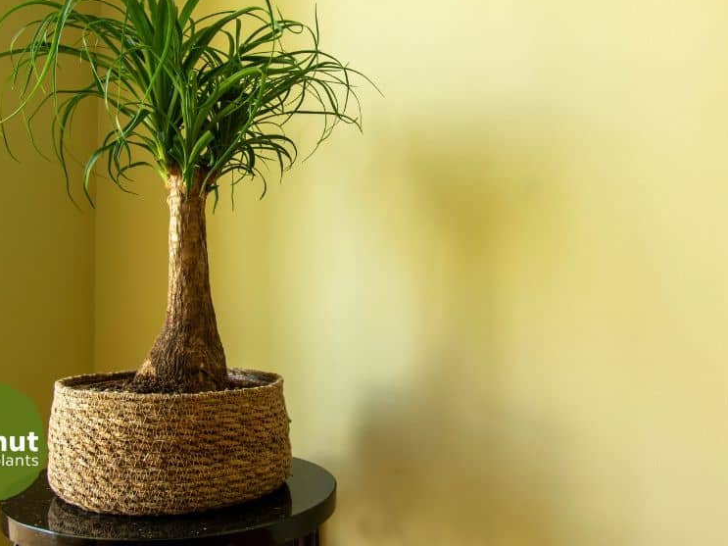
1. i need the depth for the basket rim
Report lengths in centimetres.
121.6
2. Distance between the potted plant located at x=199, y=156 and the basket rim located at x=113, y=375 please
Report lengths in centimetres.
27.8
3. What's the depth of the potted plant in this frame? Report lengths in centimetres.
111.8
4. how far is the woven basket planter located at x=166, y=445 from the plant foliage located at x=169, y=78 in real life
Report lengths in centimetres.
36.3
5. In this image, is the plant foliage over 200 centimetres away from the camera? (Y/N)
N
6. Tell me the distance from the camera to the woven basket planter. Report lengths in centimetres.
102.6
